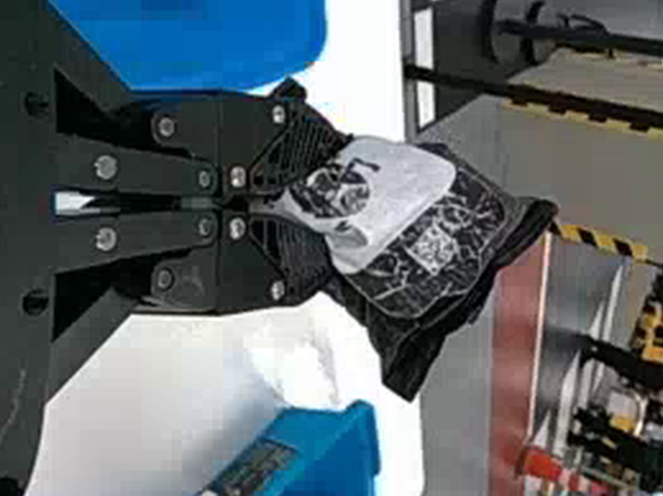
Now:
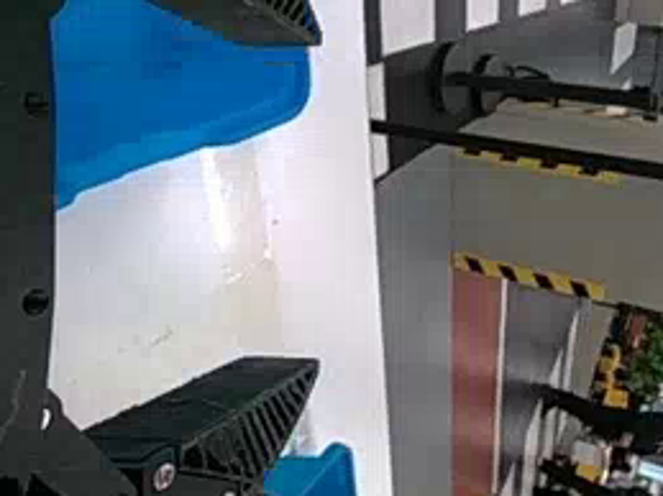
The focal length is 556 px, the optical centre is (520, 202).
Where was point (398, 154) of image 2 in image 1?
[444, 104]
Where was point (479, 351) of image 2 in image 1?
[521, 299]
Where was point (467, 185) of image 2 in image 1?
[513, 136]
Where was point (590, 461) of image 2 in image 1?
[624, 413]
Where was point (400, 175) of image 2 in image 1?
[445, 125]
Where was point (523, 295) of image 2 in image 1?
[566, 249]
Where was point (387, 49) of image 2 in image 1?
out of view
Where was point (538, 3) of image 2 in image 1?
out of view
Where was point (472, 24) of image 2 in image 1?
out of view
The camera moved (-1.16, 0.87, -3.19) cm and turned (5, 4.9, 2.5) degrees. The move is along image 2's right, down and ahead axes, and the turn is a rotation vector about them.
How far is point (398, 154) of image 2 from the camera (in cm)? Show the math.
Match in image 1: (444, 104)
Lens distortion: small
Corrected for the turn = (444, 104) rotated by (-5, -4.9, -2.5) degrees = (393, 157)
Disparity in x = 393 - 398 = -5 px, too small to triangulate
Estimated depth ≈ 217.7 cm
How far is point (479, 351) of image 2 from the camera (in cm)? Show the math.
Match in image 1: (521, 299)
Lens distortion: small
Corrected for the turn = (521, 299) rotated by (-5, -4.9, -2.5) degrees = (478, 351)
Disparity in x = 478 - 479 = -1 px, too small to triangulate
Estimated depth ≈ 372.2 cm
